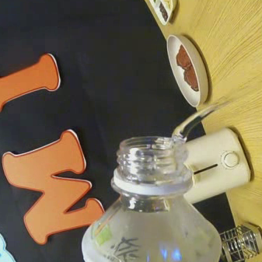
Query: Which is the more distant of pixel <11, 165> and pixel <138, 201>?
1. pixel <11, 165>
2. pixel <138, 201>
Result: 1.
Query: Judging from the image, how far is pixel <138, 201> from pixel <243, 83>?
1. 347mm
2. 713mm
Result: 1.
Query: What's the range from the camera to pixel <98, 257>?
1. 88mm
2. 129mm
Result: 1.
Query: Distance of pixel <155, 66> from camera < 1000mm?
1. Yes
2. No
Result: 1.
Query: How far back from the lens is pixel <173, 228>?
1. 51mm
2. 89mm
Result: 2.
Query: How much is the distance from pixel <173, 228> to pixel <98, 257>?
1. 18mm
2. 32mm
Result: 2.
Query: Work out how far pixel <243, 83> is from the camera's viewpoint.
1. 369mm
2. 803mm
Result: 1.
